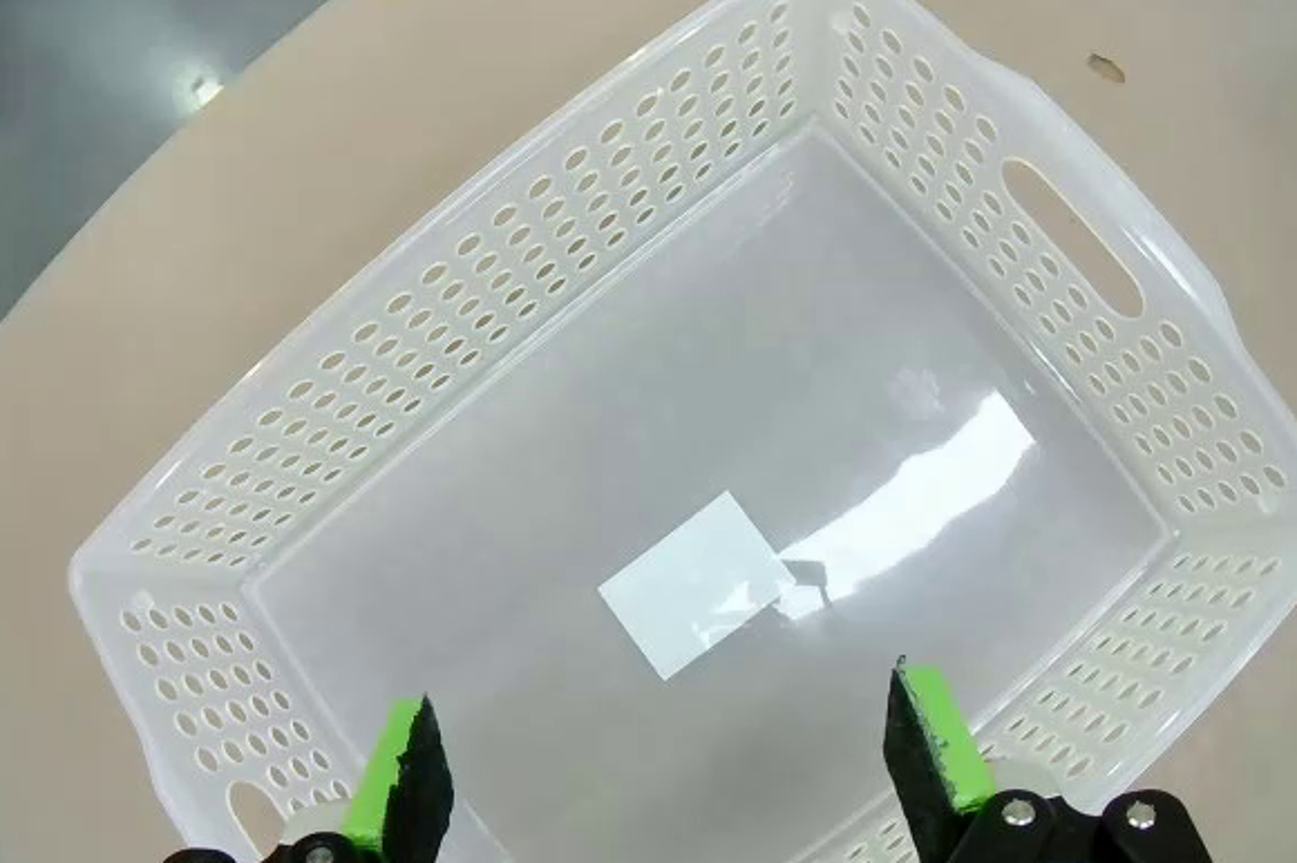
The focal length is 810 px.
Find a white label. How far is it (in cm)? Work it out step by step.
Location: (694, 586)
Edge pixels: (629, 637), (762, 537)
Span in the image = √((762 - 629)² + (637 - 537)²) = 166 px
Actual span ≈ 5.0 cm
Depth = focal length × actual span / span in the image = 810 × 5.0 / 166 = 24.4 cm
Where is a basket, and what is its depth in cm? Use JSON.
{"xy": [484, 217], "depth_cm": 20.0}
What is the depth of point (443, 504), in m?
0.258
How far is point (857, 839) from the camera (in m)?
0.223
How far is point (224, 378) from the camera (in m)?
0.279
